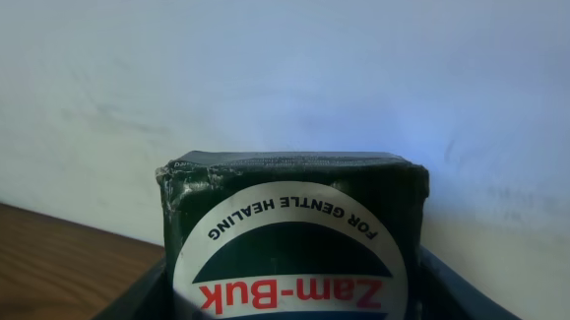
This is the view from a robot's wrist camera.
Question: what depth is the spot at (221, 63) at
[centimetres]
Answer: I'd say 14.8cm.

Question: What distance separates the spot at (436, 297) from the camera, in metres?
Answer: Looks like 0.067m.

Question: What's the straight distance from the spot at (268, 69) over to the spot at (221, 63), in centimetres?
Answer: Roughly 2.3cm.

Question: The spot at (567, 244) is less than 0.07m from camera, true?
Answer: nope

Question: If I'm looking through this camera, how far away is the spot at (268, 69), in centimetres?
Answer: It's about 14.3cm away.

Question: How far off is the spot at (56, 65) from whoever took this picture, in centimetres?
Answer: About 17.7cm from the camera.

